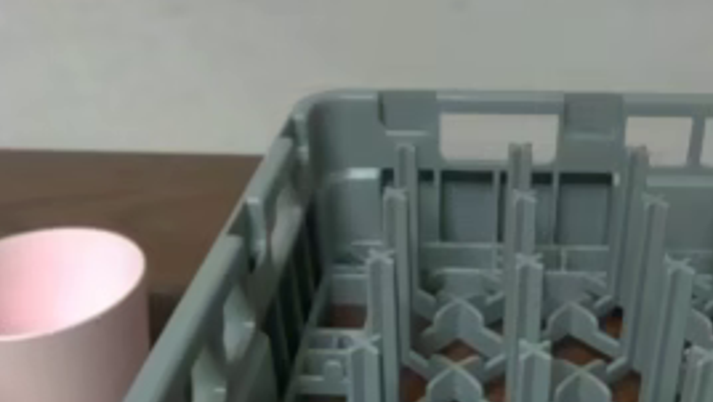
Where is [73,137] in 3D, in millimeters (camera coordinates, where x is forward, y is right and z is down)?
(660, -206, -45)

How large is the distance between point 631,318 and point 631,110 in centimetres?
10.2

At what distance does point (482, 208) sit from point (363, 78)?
0.631 ft

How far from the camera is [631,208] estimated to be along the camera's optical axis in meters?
0.42

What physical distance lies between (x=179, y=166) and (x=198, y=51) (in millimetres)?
80

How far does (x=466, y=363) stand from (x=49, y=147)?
415mm

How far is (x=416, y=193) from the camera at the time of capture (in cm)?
43.7

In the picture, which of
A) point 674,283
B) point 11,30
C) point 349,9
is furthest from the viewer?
point 11,30

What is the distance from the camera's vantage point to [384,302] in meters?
0.35

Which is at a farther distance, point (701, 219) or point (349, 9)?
point (349, 9)

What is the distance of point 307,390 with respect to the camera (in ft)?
1.22

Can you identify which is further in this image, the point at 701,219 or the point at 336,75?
the point at 336,75

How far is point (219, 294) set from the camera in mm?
287

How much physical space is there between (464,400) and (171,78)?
36.1 cm

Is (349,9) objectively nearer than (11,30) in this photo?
Yes

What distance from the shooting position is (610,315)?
42.2 centimetres

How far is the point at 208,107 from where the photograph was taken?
24.89 inches

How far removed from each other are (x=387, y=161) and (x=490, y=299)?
0.09 m

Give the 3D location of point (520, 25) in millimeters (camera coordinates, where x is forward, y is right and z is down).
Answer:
(568, 108, -114)

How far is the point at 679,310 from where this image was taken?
30.8 centimetres

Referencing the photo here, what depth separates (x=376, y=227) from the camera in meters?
0.45

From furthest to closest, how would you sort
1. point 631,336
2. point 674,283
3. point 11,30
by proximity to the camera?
point 11,30 → point 631,336 → point 674,283

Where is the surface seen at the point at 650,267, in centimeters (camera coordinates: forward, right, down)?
(36.1, 12.6, 2.8)
